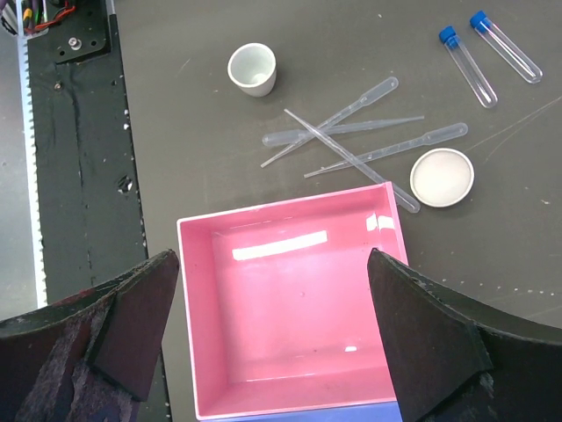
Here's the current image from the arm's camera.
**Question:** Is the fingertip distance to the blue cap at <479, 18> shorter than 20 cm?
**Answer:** No

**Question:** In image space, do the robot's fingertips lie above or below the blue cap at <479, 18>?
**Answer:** Below

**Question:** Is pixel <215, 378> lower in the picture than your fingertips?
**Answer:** Yes

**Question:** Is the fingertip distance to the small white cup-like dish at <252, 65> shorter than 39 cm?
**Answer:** Yes

